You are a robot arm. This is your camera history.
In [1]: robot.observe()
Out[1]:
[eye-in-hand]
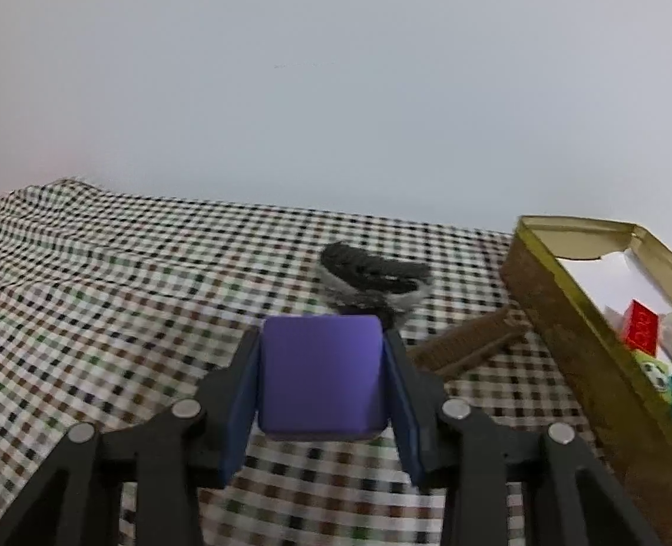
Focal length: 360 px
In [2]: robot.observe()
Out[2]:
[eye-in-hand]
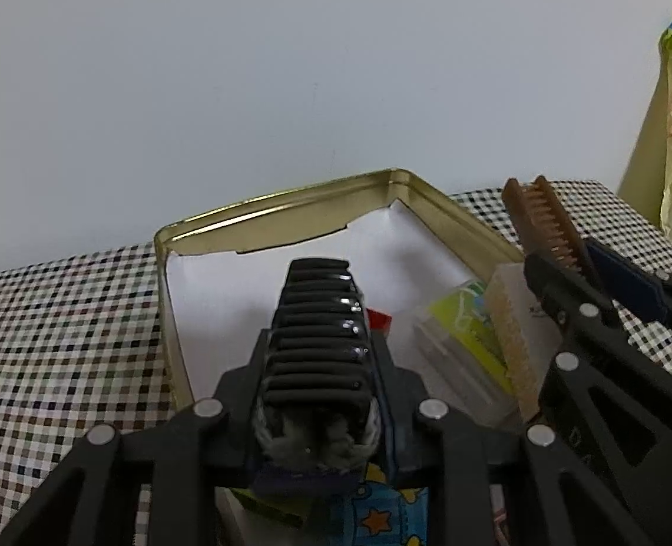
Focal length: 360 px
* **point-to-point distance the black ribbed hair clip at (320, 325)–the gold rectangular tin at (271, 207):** 176 mm
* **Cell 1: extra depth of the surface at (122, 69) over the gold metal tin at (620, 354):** 145 mm
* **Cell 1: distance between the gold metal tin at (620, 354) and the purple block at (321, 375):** 164 mm
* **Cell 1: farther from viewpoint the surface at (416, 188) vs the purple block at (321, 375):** the surface at (416, 188)
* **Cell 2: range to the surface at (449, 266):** 254 mm
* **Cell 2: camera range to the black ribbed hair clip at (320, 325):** 100 mm
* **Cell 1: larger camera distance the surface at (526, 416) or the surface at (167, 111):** the surface at (167, 111)
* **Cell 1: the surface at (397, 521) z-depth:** 127 mm
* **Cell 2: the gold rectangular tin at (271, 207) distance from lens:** 259 mm
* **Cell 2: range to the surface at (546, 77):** 286 mm
